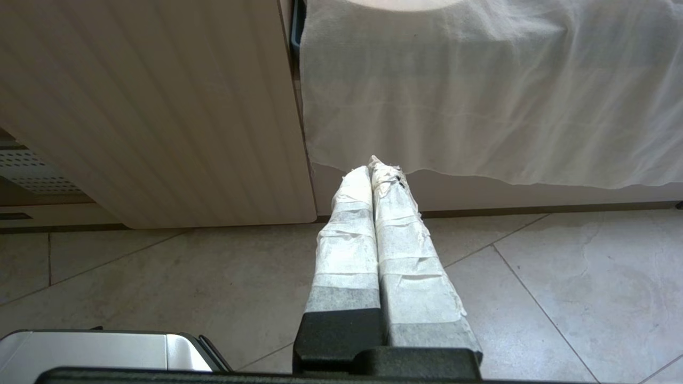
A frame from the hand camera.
- Q: distance between point (448,185) and point (271,266)? Measure in cm. No need to be exact.
= 41
- What distance separates point (448,185) from the camera? Measure in cm. No need to be exact.
= 67
- How do point (502,229) and point (183,86) compare, which is closer to the camera?
= point (183,86)
